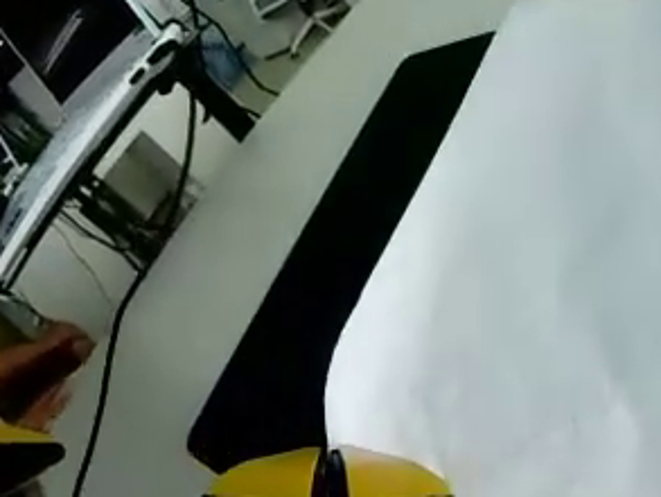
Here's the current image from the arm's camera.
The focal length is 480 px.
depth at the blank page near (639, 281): 5.2 inches.
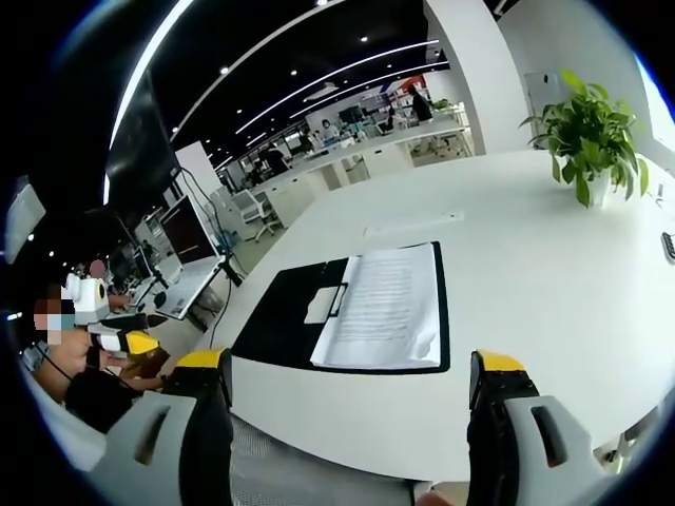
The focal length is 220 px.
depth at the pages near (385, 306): 15.6 inches.
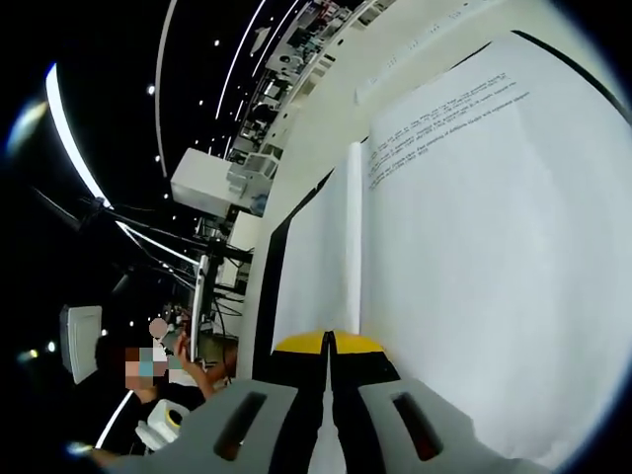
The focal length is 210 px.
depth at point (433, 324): 2.9 inches.
